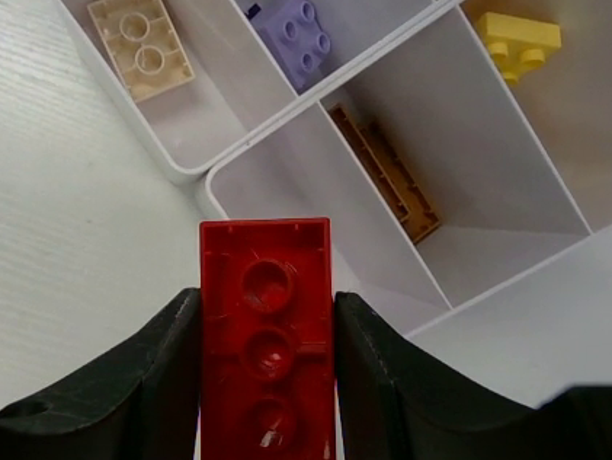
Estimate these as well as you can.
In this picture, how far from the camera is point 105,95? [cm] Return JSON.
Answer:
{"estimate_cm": 26.8}
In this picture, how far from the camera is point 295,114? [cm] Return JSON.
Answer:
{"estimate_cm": 19.9}
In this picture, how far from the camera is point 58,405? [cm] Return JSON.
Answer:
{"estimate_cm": 7.4}
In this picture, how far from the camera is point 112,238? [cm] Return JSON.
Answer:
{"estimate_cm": 26.9}
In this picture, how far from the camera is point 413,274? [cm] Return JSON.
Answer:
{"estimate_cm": 22.1}
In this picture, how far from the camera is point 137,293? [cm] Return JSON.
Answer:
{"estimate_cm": 27.2}
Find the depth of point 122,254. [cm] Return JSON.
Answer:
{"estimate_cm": 27.0}
